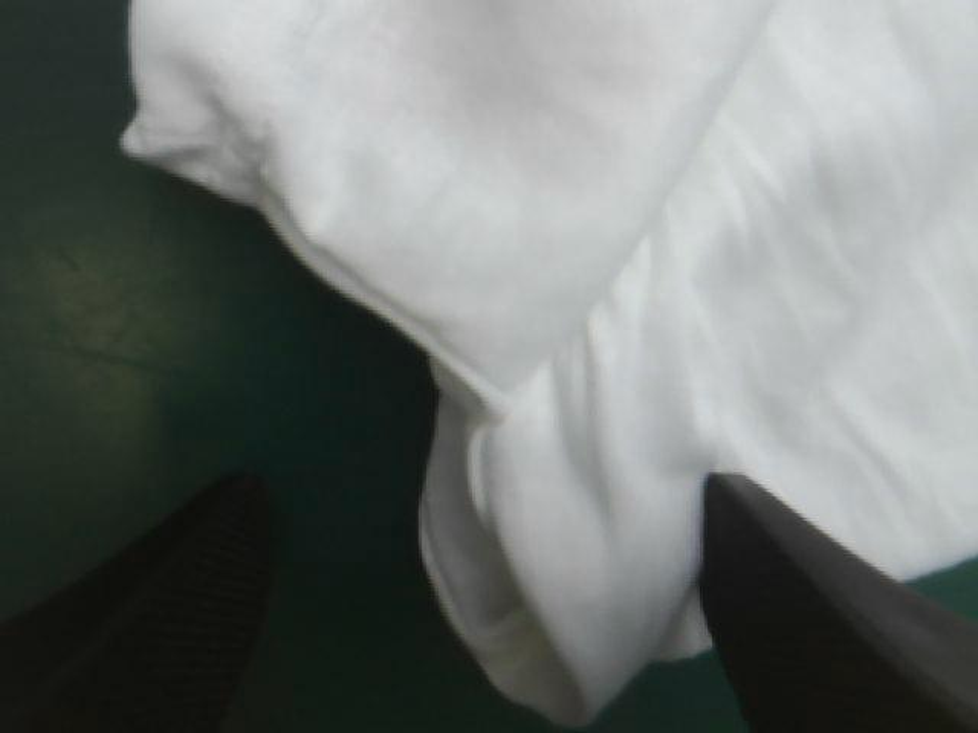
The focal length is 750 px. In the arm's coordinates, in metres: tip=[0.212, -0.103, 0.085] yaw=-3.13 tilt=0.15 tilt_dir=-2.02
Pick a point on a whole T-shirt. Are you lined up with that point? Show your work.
Whole T-shirt: at (667, 229)
Where the gripper would land: (492, 527)
Error right in the image ≈ 0.025 m
Error up in the image ≈ 0.047 m
Image right, in the arm's axes = (cos(yaw), sin(yaw)) = (cos(-3.13), sin(-3.13)) = (-1.000, -0.012)
Image up, in the arm's axes = (-sin(yaw), cos(yaw)) = (0.012, -1.000)
Move = error right · image right + error up · image up = 0.025 · (-1.000, -0.012) + 0.047 · (0.012, -1.000) = (-0.024, -0.047) m
New position = tip + move = (0.212, -0.103) + (-0.024, -0.047) = (0.188, -0.150) m
Length of the move = √((-0.024)² + (-0.047)²) = 0.053 m
Lined up (within 0.02 m)? 0.053 ≥ 0.02, so no
